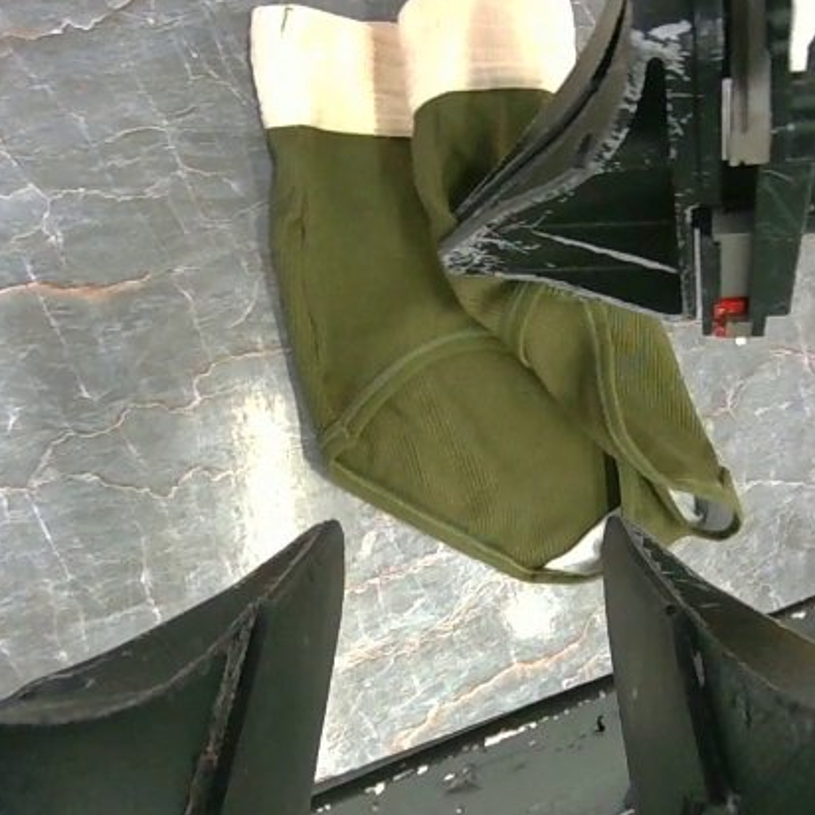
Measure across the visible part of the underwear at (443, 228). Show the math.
Physical size ≈ 23.1 cm
Endpoints: (372, 22), (566, 583)
Size in pixels = sqrt((566 - 372)^2 + (583 - 22)^2) = 594 px
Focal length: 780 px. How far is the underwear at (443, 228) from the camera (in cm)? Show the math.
Distance = focal length * physical size / size in pixels = 780 * 23.1 / 594 = 30.3 cm
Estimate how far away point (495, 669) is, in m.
0.325
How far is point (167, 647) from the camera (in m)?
0.087
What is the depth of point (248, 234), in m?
0.260
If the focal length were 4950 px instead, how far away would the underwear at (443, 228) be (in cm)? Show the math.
Distance = focal length * physical size / size in pixels = 4950 * 23.1 / 594 = 192.5 cm
